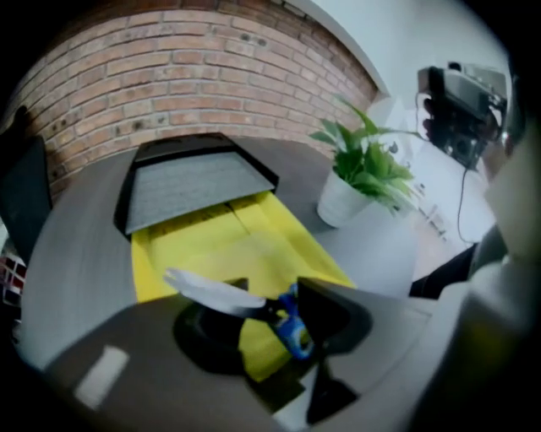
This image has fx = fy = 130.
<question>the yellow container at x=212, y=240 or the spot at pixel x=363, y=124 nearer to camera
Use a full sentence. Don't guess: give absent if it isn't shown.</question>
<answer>Between the spot at pixel x=363, y=124 and the yellow container at x=212, y=240, the nearer to the camera turns out to be the yellow container at x=212, y=240.</answer>
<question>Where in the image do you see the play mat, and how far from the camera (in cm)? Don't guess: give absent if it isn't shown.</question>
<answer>absent</answer>
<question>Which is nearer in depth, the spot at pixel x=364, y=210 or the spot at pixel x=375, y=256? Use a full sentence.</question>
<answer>Of the spot at pixel x=364, y=210 and the spot at pixel x=375, y=256, the lower depth value goes to the spot at pixel x=375, y=256.</answer>
